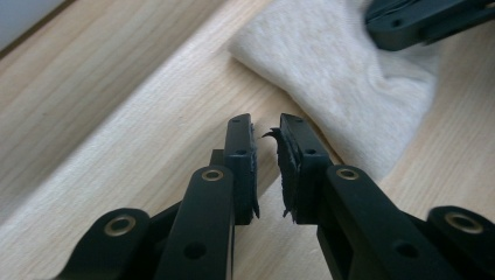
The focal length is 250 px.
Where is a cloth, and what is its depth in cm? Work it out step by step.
Location: (360, 86)
Opposite edges: (257, 16), (419, 124)
Apparent size = sqrt((419 - 257)^2 + (124 - 16)^2) = 195 px
True size ≈ 8.1 cm
Depth = focal length * true size / apparent size = 250 * 8.1 / 195 = 10.4 cm
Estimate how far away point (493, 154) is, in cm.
13.7
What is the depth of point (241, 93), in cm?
11.4
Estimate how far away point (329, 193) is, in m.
0.07
